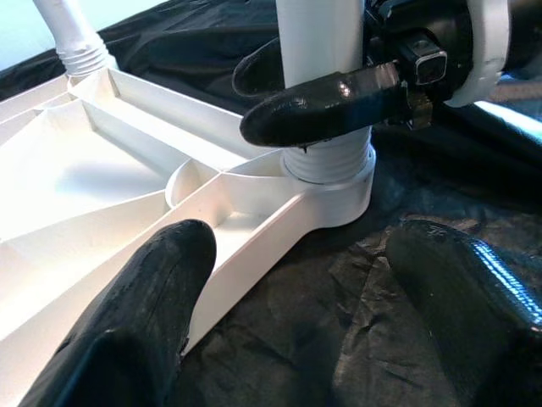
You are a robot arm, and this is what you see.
the point at x=76, y=134 depth ... 32.1 centimetres.
the point at x=20, y=180 distance to camera ... 26.9 centimetres.
farther from lens, the point at x=370, y=205 or the point at x=104, y=160 ... The point at x=104, y=160.
Distance (the point at x=295, y=303, the point at x=223, y=153) ... 14.4 centimetres.
